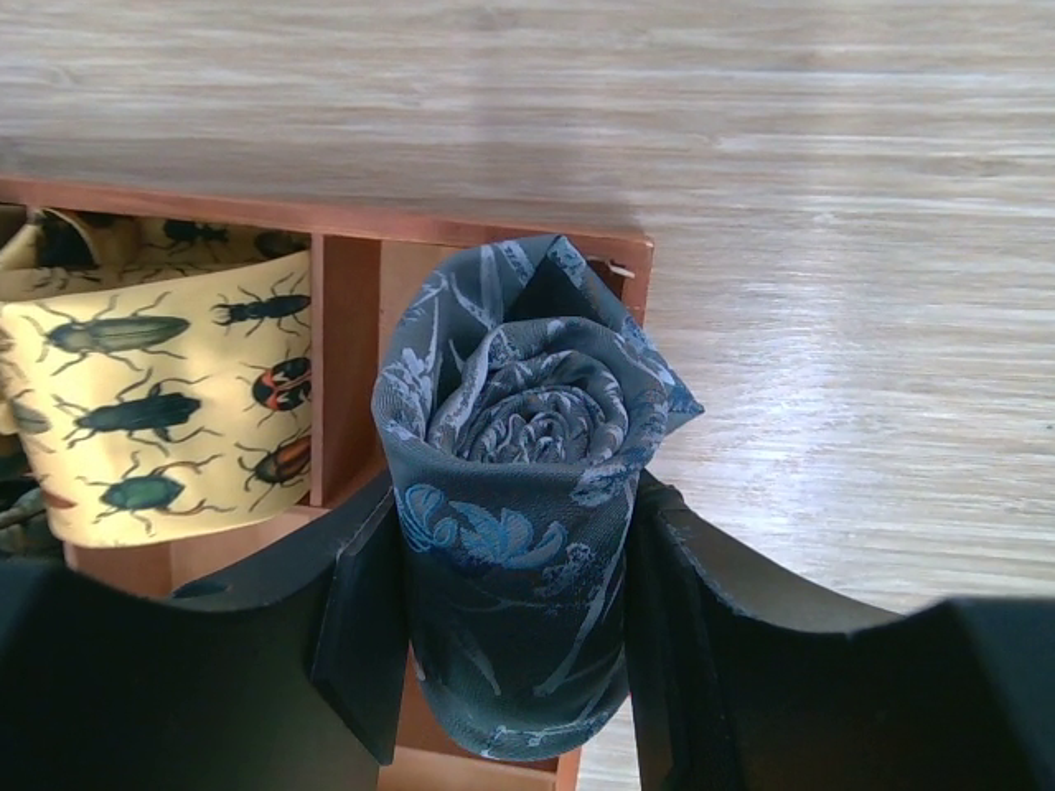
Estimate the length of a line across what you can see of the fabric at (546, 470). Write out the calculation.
Actual span ≈ 9.6 cm
Edge pixels: (509, 243), (591, 734)
Apparent span = √((591 − 509)² + (734 − 243)²) = 498 px
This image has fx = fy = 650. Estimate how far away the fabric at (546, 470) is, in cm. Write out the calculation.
Depth = focal length × actual span ÷ apparent span = 650 × 9.6 ÷ 498 = 12.5 cm
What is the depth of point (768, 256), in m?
0.20
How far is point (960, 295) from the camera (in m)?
0.20
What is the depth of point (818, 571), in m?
0.23
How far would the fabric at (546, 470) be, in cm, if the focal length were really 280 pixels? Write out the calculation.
Depth = focal length × actual span ÷ apparent span = 280 × 9.6 ÷ 498 = 5.4 cm
